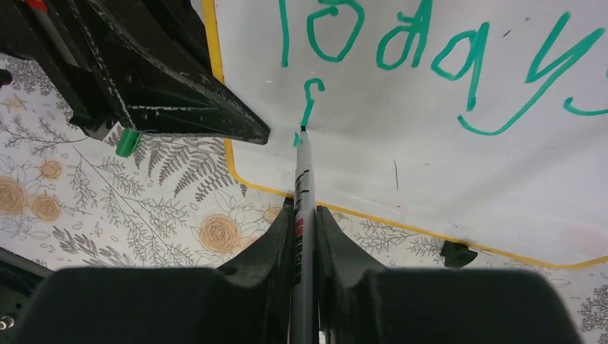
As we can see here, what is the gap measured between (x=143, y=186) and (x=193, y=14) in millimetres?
190

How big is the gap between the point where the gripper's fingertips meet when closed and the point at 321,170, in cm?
7.4

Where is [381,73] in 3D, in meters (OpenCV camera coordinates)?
(0.034, -0.047, 0.142)

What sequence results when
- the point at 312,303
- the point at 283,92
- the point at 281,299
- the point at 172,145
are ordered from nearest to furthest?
the point at 281,299 < the point at 312,303 < the point at 283,92 < the point at 172,145

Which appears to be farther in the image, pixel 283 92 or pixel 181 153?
pixel 181 153

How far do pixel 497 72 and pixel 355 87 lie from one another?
0.061 meters

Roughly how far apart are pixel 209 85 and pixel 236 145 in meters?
0.063

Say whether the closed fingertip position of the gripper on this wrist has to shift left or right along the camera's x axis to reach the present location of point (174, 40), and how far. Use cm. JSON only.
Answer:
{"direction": "left", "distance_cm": 6.4}

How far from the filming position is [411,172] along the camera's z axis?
7.86 inches

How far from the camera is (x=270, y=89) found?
0.165 m

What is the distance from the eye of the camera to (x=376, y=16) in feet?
0.395

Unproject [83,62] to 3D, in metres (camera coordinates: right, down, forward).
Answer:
(-0.101, -0.051, 0.138)

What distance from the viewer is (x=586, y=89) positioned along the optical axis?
12.7 centimetres

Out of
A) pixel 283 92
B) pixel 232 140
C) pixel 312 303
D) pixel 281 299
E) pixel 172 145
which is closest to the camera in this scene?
pixel 281 299

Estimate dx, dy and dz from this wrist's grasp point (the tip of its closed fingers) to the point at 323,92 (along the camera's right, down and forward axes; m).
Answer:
(0.009, -0.061, 0.009)

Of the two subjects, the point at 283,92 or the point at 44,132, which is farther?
the point at 44,132

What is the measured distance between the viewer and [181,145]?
0.938 feet

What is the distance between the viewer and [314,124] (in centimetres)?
18.1

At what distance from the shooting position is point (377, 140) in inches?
7.09

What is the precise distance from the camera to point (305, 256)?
0.113 meters

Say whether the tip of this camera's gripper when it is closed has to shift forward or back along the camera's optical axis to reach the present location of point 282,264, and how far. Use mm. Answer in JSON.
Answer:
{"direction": "back", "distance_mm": 64}

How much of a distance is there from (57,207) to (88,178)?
47mm

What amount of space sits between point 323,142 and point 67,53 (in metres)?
0.135

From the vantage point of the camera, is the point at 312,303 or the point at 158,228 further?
the point at 158,228

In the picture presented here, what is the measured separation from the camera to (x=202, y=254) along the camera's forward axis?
0.302m

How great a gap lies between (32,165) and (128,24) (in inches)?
10.21

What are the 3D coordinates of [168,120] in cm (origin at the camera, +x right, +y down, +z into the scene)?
(-8.5, -3.4, 18.9)
